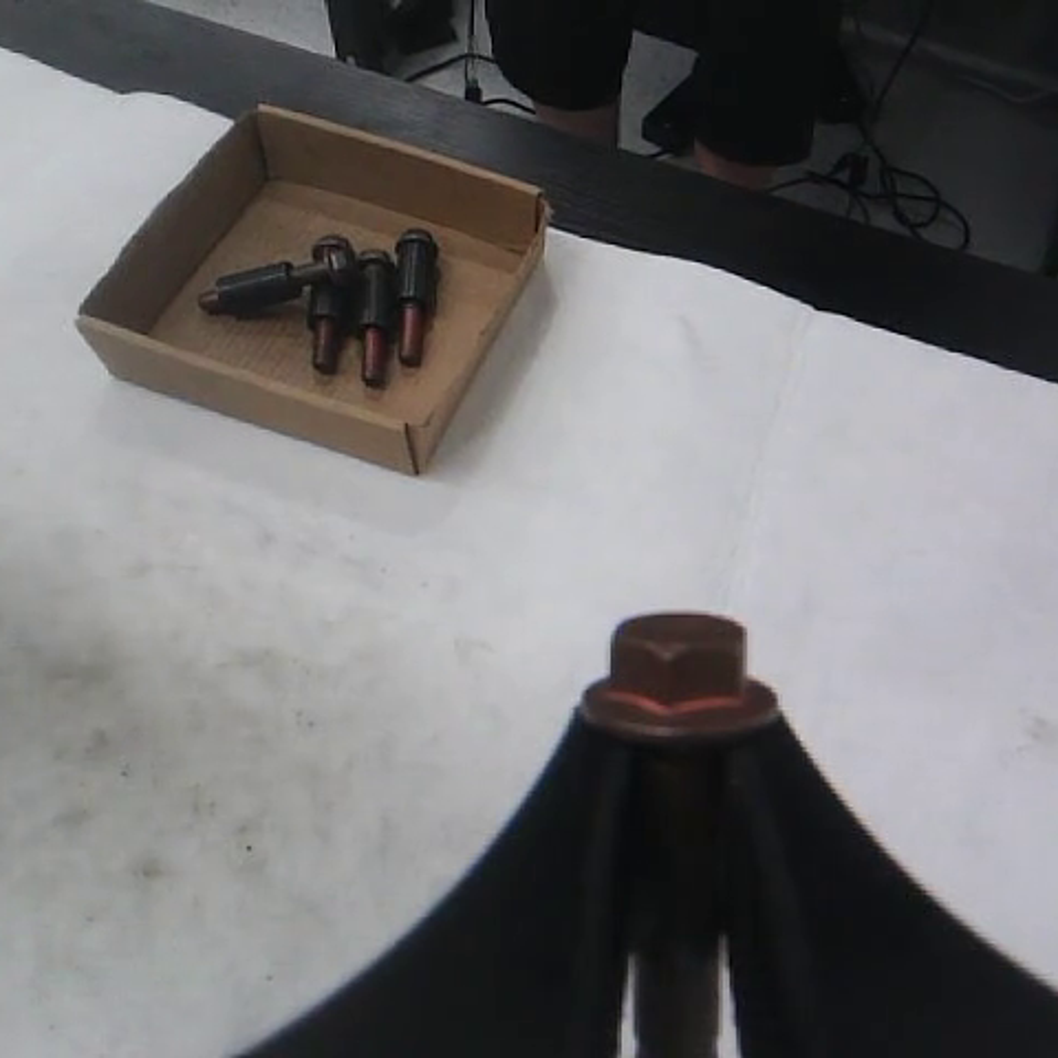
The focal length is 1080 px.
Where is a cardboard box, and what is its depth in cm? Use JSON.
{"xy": [287, 177], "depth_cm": 56.5}
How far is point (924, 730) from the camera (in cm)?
44.5
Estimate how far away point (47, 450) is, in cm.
47.2
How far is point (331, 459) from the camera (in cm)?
48.5
